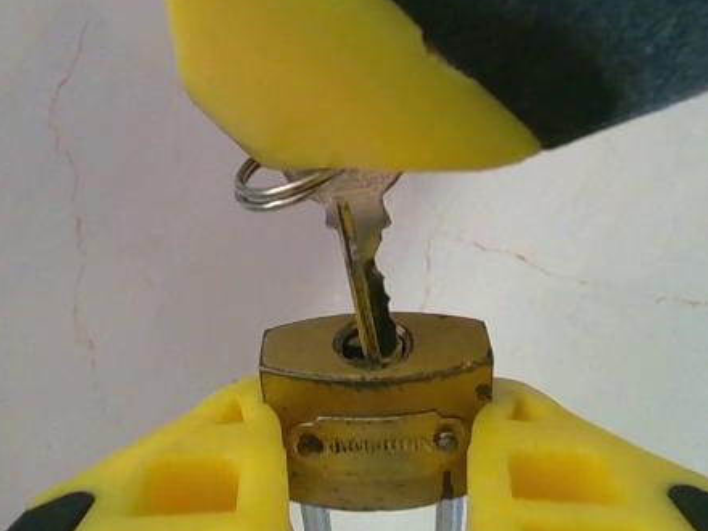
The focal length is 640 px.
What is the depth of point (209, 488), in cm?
6.7
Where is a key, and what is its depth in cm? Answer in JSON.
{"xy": [349, 197], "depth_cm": 7.7}
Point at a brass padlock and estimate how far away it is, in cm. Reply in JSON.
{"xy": [375, 436], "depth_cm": 7.7}
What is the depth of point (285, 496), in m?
0.06
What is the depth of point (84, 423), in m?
0.26
